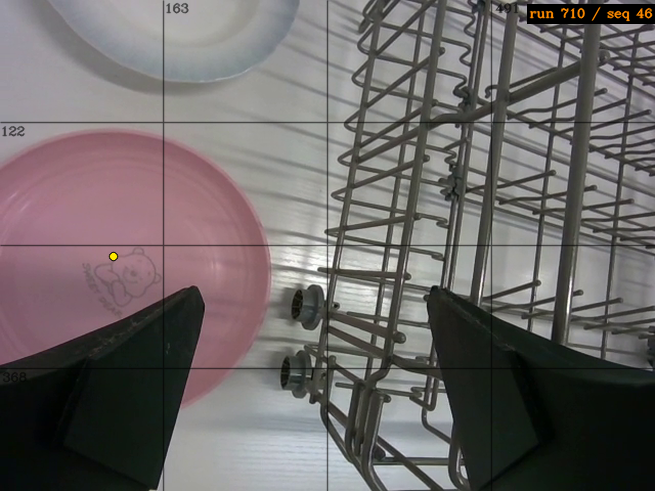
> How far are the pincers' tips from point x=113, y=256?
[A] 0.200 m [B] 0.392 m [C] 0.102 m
[A]
